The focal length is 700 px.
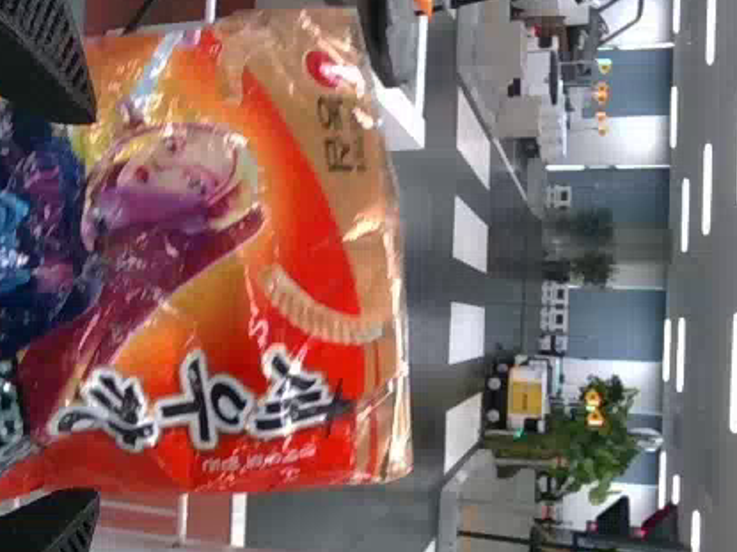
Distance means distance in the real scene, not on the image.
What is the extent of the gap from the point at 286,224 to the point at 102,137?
59mm

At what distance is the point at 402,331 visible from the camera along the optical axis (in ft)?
0.83

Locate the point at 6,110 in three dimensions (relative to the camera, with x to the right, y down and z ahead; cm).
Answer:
(-10.0, -4.6, 19.5)

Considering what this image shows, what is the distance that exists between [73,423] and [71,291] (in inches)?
1.54

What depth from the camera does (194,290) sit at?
21.4 cm

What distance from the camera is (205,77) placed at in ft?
0.70

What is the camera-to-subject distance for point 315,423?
23.4 cm

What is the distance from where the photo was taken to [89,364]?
0.20 metres

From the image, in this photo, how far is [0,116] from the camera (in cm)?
19.5

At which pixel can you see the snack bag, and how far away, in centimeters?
[229,236], 21.6 centimeters

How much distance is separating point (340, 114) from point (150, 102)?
0.200ft

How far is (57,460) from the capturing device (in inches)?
8.46

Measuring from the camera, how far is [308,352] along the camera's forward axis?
22.8 centimetres

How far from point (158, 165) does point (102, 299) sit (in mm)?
43

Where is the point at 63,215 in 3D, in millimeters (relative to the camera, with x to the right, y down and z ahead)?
(-87, -17, 201)
